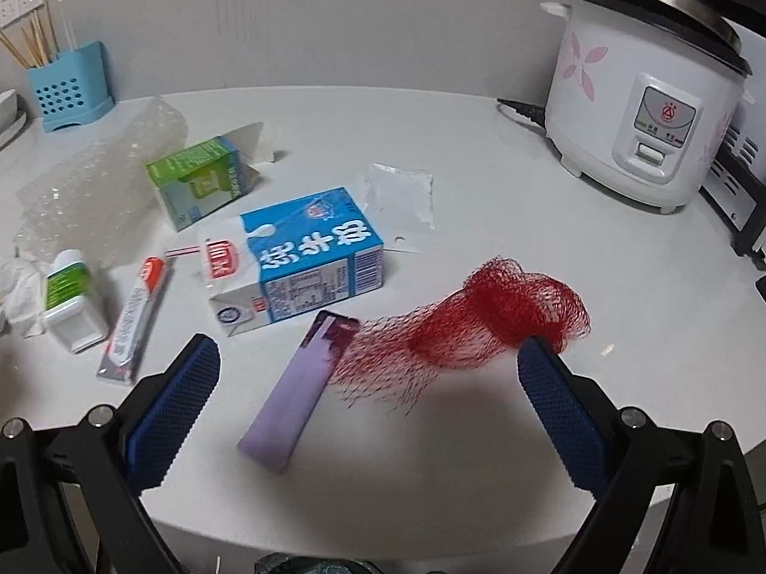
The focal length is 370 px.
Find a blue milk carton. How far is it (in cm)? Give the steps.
Position in the image: (298, 261)
Opposite edges: (209, 281), (378, 236)
Size in the image = √((378 − 209)² + (281 − 236)²) = 175 px
Physical size ≈ 10.2 cm
Distance = focal length × physical size ÷ size in the image = 370 × 10.2 ÷ 175 = 21.6 cm
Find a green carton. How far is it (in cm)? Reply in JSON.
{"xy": [203, 186], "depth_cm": 27.1}
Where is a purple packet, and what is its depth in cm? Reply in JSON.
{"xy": [298, 392], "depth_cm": 18.5}
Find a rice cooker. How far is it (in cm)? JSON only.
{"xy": [645, 105], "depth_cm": 25.0}
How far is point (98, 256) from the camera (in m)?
0.242
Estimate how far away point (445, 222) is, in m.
0.298
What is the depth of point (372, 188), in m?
0.318
